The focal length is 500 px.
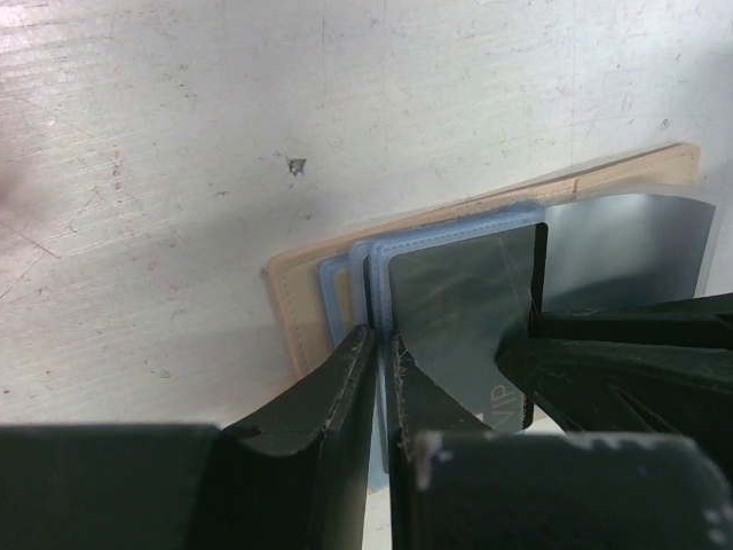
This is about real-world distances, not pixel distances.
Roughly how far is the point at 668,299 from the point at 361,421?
0.524 ft

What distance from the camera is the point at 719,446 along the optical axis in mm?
123

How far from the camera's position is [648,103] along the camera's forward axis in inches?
6.43

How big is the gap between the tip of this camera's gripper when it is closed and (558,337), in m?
0.066

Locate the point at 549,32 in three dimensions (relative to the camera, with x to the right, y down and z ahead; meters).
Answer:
(0.053, -0.070, 0.141)

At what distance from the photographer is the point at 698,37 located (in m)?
0.159

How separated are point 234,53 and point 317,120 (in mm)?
25

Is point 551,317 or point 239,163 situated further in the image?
point 551,317

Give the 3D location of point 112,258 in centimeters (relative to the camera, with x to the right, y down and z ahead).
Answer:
(-6.2, -0.4, 12.5)

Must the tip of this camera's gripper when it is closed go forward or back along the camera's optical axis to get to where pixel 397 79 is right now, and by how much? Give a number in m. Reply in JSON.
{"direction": "back", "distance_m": 0.018}

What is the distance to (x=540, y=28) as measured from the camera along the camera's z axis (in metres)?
0.139

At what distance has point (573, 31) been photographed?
0.143m

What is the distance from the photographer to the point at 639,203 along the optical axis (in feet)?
0.584

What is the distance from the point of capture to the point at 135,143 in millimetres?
117

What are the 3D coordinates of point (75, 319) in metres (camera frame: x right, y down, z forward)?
(-0.073, 0.011, 0.128)

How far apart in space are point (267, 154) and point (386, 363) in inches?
2.79

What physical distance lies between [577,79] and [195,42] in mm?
110

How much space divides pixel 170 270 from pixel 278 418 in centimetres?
6.8

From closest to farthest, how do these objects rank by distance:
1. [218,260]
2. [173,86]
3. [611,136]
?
[173,86]
[218,260]
[611,136]

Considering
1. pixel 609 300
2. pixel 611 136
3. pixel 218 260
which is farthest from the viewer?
pixel 609 300

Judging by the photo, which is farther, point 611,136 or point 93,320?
point 611,136

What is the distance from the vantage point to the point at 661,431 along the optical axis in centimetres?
13.4

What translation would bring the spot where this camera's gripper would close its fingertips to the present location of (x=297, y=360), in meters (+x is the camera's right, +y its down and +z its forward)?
(-0.025, 0.008, 0.007)

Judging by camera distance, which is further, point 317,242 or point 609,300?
point 609,300

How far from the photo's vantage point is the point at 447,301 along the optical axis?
15.5cm

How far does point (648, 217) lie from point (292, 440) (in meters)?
0.170

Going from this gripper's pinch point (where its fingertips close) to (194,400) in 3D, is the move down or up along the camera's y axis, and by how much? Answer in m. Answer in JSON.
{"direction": "down", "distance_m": 0.019}
